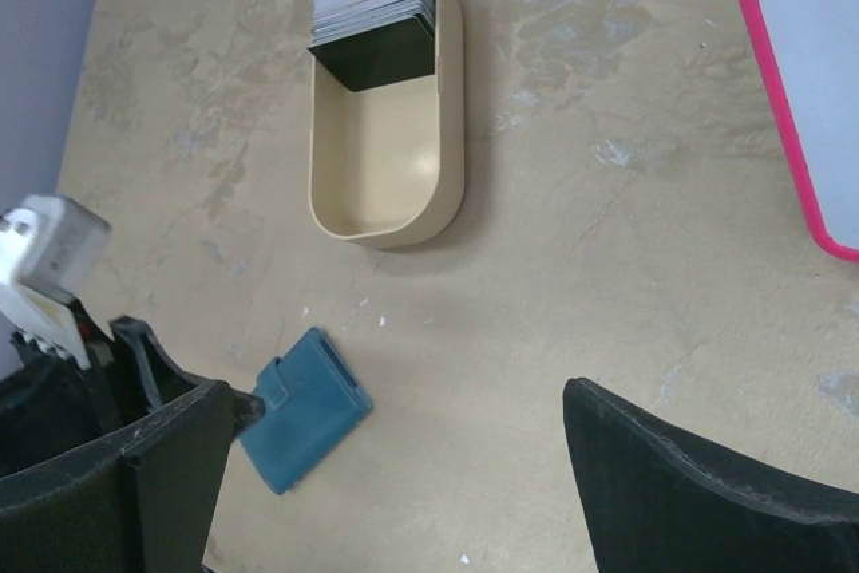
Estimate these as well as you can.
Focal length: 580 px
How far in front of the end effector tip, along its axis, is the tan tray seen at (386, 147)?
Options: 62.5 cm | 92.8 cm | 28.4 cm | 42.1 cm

28.4 cm

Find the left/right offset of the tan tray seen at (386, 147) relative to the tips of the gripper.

Left 1.1 cm

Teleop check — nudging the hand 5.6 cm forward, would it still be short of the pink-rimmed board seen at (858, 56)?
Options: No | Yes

Yes

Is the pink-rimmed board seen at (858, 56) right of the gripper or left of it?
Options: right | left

right

